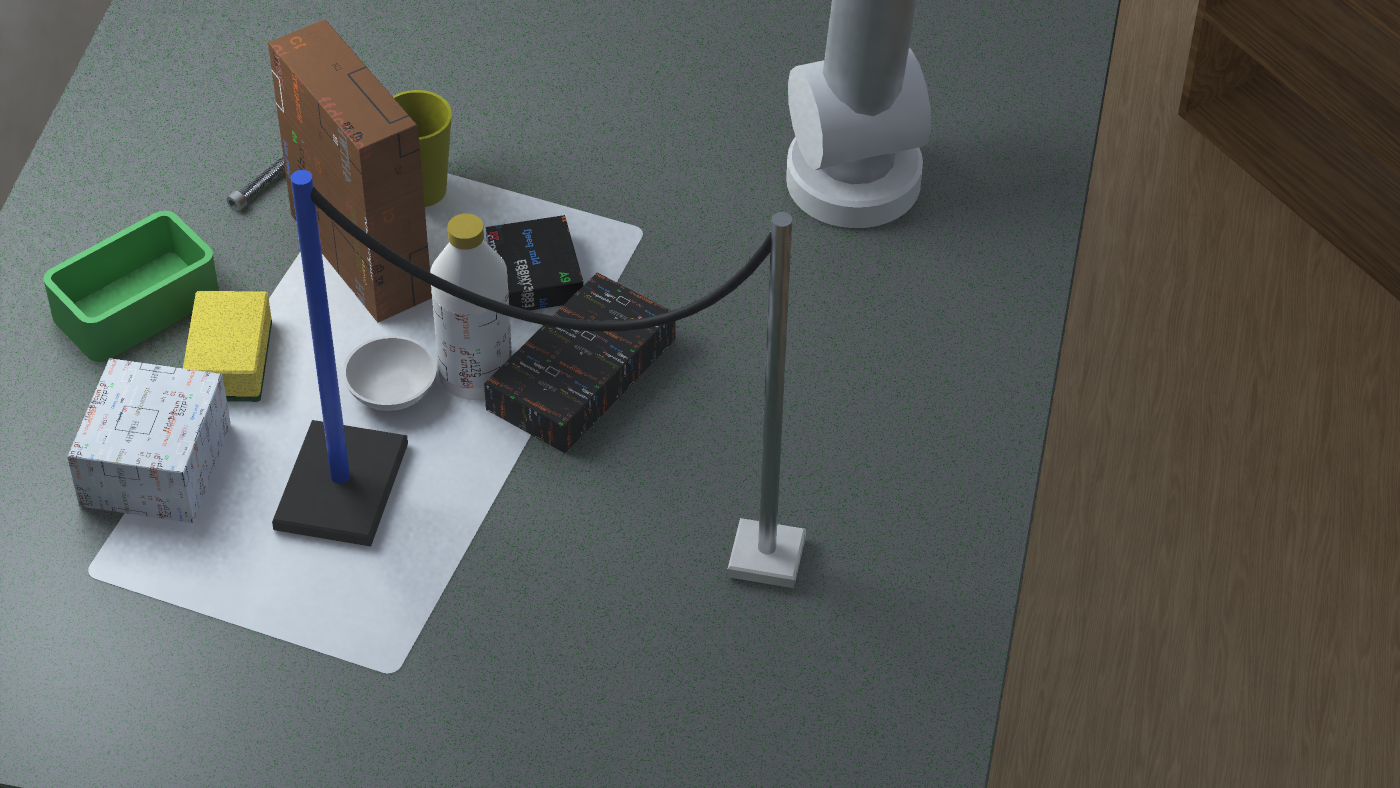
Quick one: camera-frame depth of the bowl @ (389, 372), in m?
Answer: 2.51 meters
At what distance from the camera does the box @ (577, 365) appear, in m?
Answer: 2.48 meters
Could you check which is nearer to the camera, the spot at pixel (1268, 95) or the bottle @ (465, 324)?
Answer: The bottle @ (465, 324)
